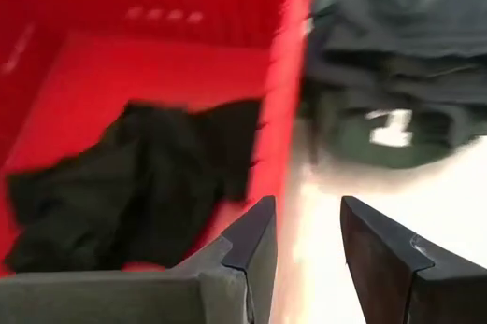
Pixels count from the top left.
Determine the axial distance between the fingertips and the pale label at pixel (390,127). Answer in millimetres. roughly 255 millimetres
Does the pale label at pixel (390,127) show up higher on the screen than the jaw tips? yes
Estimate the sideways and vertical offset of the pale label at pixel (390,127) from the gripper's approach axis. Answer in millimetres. 120 millimetres right, 32 millimetres down
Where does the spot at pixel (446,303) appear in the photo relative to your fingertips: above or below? below
